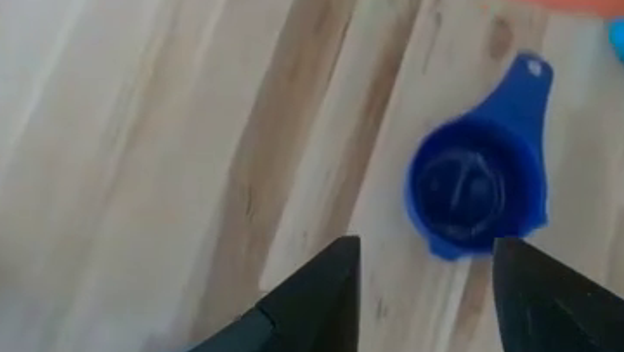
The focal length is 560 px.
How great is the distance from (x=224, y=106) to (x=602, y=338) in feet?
1.155

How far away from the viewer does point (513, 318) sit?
9.1 centimetres

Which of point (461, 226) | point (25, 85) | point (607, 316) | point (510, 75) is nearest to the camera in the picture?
point (607, 316)

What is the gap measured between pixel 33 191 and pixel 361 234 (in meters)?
0.216

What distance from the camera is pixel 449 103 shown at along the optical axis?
39.4 centimetres

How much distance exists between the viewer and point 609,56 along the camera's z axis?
0.398m

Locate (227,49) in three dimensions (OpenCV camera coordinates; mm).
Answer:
(-57, -89, 402)

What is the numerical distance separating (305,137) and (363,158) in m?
0.042

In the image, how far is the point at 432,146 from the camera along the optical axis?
352 mm

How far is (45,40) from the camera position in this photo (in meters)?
0.404

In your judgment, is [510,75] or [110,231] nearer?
[510,75]

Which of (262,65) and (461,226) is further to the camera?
(262,65)

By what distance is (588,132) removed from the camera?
0.389 m

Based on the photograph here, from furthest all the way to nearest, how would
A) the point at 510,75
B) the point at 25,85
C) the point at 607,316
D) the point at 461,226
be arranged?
the point at 25,85, the point at 461,226, the point at 510,75, the point at 607,316

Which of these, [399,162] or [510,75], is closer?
[510,75]

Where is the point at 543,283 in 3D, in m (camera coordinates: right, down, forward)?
(0.035, 0.016, 0.080)

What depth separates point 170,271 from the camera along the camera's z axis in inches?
14.97

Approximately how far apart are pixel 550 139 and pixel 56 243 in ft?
1.125

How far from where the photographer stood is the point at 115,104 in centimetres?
39.7

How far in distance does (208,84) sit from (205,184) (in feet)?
0.229

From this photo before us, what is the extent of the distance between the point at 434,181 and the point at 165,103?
0.625 ft

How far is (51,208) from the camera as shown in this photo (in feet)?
1.270

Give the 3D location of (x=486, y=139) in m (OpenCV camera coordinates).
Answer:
(0.113, -0.024, 0.351)
